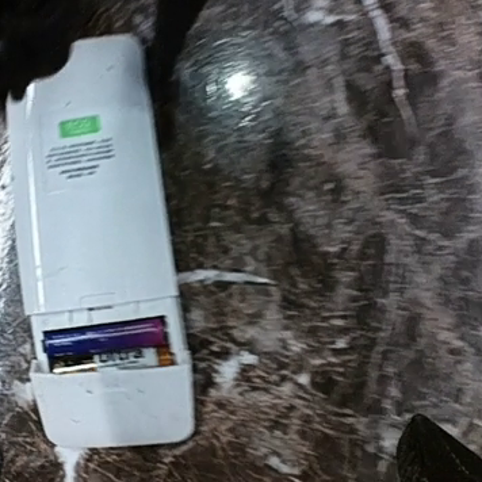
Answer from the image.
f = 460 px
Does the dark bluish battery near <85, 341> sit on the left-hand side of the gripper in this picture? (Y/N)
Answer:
Y.
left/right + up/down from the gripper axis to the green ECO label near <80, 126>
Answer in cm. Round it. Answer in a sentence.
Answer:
The alignment correction needed for the green ECO label near <80, 126> in the tool frame is 4 cm left and 5 cm up.
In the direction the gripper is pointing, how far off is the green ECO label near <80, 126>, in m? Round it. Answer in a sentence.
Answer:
Along where the gripper points, the separation between its tips and the green ECO label near <80, 126> is 0.10 m.
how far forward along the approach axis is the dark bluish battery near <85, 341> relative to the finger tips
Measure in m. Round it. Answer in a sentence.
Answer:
The along-axis distance from the fingertips to the dark bluish battery near <85, 341> works out to 0.06 m.
